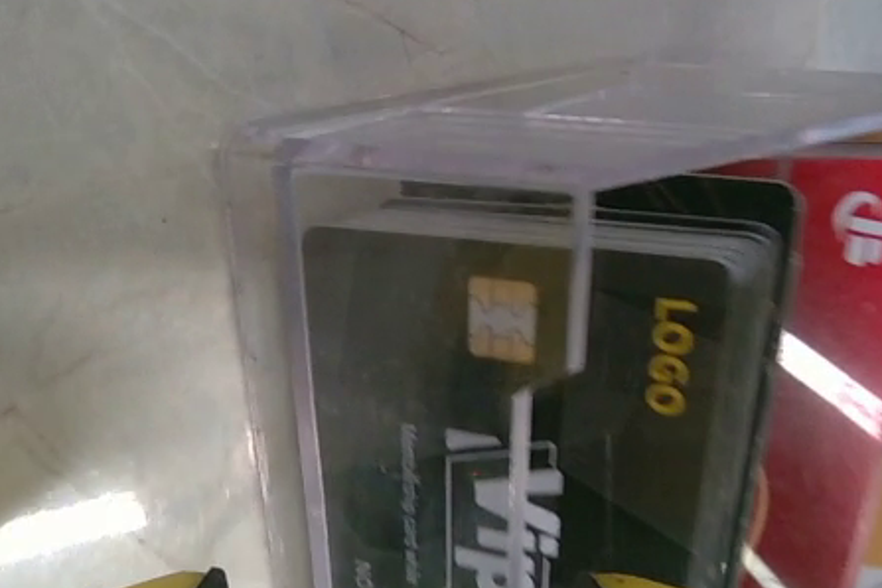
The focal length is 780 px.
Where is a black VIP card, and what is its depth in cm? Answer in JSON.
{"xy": [431, 326], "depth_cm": 10.1}
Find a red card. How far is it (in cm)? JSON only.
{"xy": [877, 200], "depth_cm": 10.6}
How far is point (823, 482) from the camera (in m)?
0.126
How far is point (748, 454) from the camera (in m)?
0.102
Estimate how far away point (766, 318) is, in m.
0.094
